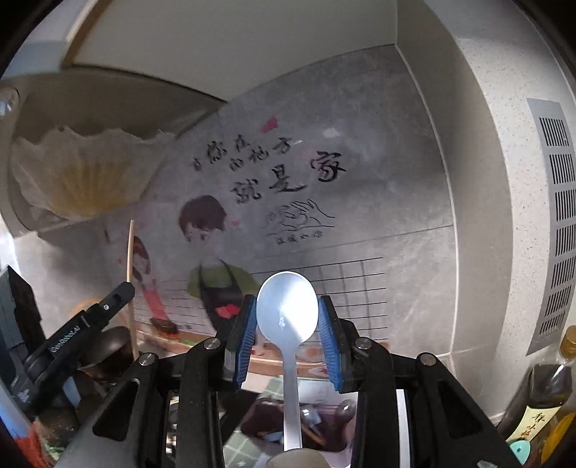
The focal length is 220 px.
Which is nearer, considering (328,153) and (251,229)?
(328,153)

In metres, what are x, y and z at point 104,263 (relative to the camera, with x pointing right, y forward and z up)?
(-0.963, 0.874, -0.099)

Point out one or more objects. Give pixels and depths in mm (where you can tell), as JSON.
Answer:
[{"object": "white plastic spoon", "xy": [287, 306], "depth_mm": 140}, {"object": "dark red holder", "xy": [324, 421], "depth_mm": 278}, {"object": "pleated white cover", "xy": [79, 173]}]

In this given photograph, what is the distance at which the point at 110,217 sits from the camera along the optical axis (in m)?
0.725

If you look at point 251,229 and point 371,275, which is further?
point 251,229

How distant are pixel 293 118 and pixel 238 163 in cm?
14.4

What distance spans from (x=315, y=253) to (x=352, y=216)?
9.8cm

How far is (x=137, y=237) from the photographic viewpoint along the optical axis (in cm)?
65.2

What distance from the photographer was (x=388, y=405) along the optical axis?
0.046 m

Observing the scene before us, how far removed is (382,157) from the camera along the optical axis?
0.325 meters

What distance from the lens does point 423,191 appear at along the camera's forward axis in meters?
0.312

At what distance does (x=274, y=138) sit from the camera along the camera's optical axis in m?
0.385

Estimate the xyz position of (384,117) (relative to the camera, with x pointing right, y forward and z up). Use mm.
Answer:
(163, 302, 214)

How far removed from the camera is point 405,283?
36.2 cm

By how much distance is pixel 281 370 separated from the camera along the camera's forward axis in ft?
1.719

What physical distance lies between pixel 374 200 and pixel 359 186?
0.035 m

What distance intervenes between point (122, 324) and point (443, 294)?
49.20 inches

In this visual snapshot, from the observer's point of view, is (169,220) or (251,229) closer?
(251,229)
